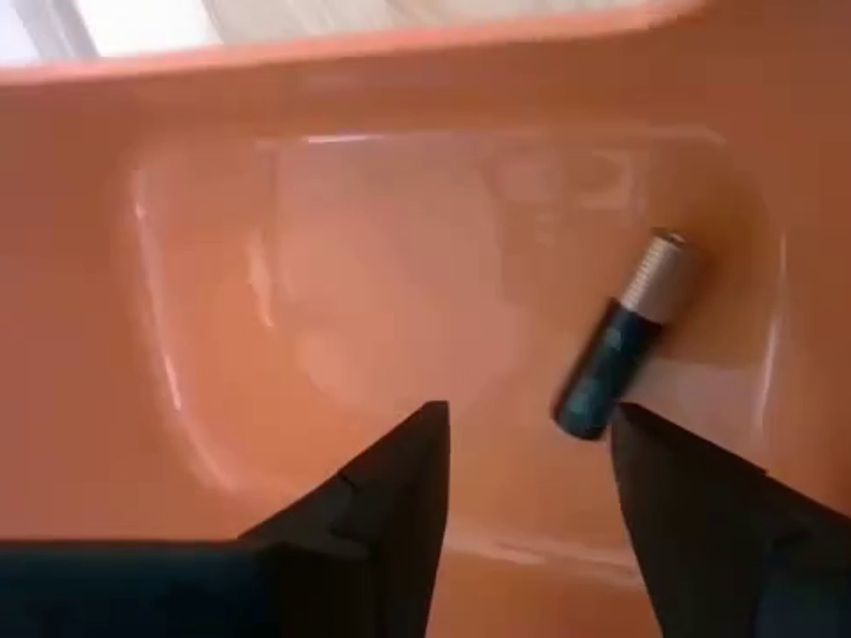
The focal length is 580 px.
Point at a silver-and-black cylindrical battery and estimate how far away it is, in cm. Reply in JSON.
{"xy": [642, 311], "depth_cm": 12.1}
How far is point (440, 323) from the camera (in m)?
0.152
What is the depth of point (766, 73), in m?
0.109
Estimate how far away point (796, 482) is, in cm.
12.8
